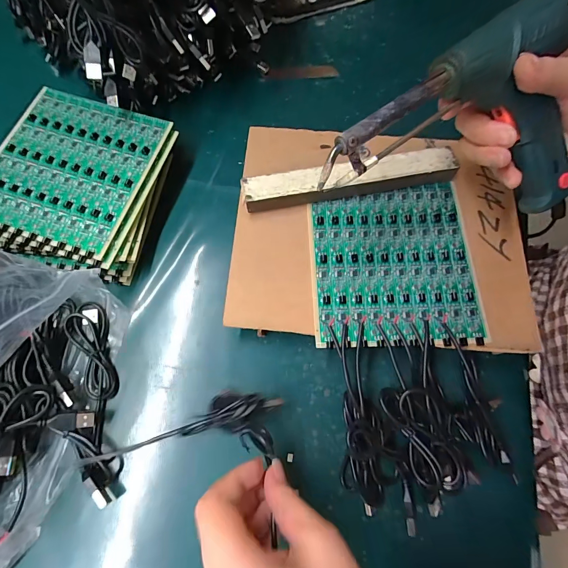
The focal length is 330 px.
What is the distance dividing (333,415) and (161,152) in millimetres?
293

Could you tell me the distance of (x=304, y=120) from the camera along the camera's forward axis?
15.46 inches

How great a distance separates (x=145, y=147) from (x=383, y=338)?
0.917 feet

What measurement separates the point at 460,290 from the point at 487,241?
0.059 metres

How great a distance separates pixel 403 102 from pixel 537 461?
1.091 feet

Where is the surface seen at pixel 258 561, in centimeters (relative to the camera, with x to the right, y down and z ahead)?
(-1.2, 13.2, 15.7)

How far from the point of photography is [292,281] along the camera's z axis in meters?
0.284

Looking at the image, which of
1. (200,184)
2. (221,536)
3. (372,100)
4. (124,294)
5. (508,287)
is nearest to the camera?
(221,536)

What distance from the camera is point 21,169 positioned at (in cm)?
30.9

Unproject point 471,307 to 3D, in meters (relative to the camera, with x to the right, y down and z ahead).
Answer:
(0.157, 0.020, 0.276)

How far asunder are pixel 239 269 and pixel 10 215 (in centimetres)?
21.1

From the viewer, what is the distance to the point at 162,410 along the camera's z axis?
290mm

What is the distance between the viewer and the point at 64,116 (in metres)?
0.330

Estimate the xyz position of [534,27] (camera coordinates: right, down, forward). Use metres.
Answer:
(0.155, -0.159, 0.204)

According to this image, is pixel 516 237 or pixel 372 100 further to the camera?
pixel 372 100

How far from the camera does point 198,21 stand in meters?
0.317

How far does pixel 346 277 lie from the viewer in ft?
0.935

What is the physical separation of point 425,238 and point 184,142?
0.273 meters

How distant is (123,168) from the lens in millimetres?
311

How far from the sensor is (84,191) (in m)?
0.303

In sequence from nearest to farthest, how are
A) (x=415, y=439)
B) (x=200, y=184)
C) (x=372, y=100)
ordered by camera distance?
1. (x=415, y=439)
2. (x=200, y=184)
3. (x=372, y=100)

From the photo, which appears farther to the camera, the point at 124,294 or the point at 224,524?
the point at 124,294

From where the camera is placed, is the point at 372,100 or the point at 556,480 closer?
the point at 556,480
